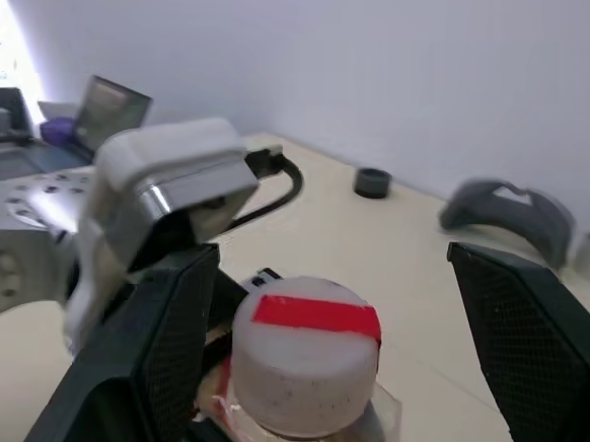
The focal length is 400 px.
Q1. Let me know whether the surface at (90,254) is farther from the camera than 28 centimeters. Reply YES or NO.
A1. NO

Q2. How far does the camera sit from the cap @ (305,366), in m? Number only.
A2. 0.094

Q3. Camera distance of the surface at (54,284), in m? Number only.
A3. 0.190

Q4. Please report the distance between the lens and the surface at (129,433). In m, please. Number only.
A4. 0.060

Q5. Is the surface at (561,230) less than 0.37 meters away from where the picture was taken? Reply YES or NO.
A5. NO

